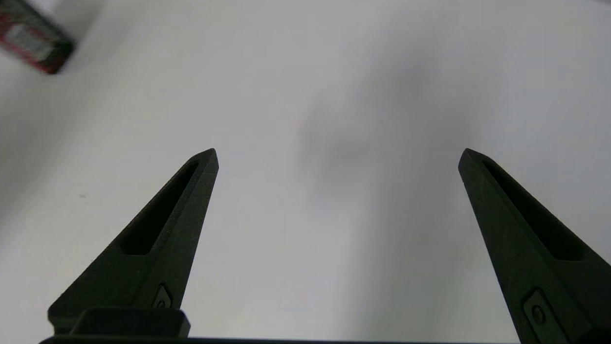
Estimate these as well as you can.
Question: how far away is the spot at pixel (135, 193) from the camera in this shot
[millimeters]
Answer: Approximately 271 millimeters.

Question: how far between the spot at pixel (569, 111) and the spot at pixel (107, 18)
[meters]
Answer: 0.480 meters

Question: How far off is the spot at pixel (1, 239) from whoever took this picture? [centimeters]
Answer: The camera is 25.5 centimeters from the spot at pixel (1, 239).

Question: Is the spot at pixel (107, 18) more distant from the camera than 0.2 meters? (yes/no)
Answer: Yes.

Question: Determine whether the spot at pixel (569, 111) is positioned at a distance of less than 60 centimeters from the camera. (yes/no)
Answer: Yes.

